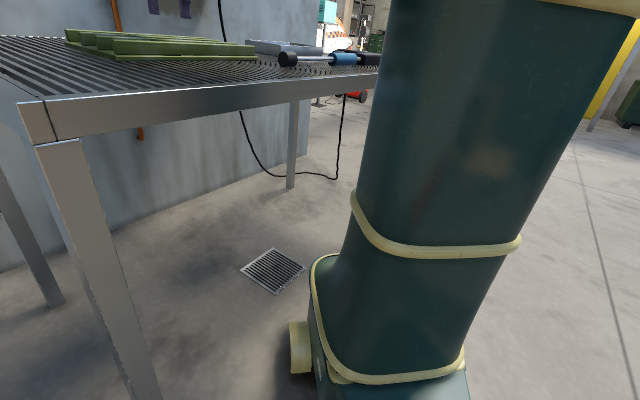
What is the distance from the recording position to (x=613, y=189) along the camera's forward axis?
2426 mm

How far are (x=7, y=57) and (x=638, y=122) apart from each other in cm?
726.0

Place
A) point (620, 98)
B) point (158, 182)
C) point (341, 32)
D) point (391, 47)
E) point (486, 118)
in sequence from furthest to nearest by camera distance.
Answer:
point (620, 98) → point (341, 32) → point (158, 182) → point (391, 47) → point (486, 118)

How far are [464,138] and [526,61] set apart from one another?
0.099 metres

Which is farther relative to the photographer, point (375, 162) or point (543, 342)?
point (543, 342)

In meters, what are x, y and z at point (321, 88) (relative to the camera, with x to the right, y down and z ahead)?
(0.003, -0.236, 0.615)

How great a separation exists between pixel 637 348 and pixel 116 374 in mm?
1752

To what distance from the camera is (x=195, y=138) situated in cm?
151.0

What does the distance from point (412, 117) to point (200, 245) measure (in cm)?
118.7

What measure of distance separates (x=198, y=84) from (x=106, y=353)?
0.889 meters

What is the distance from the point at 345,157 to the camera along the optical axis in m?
2.430

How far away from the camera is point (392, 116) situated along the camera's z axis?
399 millimetres

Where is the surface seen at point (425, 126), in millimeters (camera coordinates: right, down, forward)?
(130, -91, 358)

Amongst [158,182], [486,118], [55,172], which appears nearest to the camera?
[55,172]

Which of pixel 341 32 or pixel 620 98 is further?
pixel 620 98

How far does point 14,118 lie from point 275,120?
1732mm

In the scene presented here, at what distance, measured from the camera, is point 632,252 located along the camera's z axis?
5.323 feet

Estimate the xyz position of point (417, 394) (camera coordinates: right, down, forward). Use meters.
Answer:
(0.205, 0.409, 0.611)

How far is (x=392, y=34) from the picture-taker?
1.312 feet

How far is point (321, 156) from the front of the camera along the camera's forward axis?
239.4 cm

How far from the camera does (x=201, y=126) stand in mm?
1513

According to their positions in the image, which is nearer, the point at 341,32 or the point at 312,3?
the point at 312,3

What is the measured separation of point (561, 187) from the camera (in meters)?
2.346
